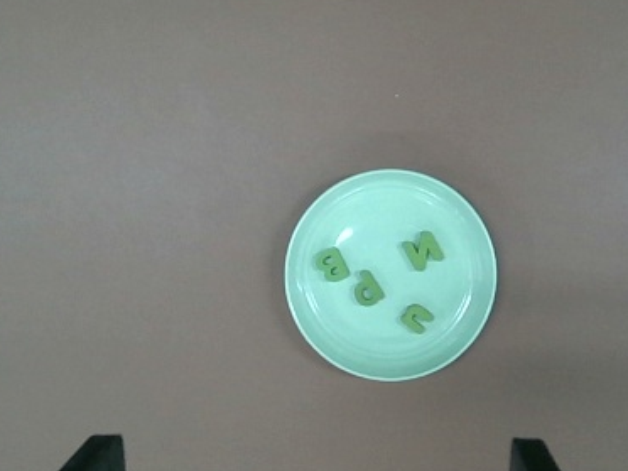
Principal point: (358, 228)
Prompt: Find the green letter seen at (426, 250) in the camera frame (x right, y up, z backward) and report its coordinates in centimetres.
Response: 6.6, -2.2, -63.7

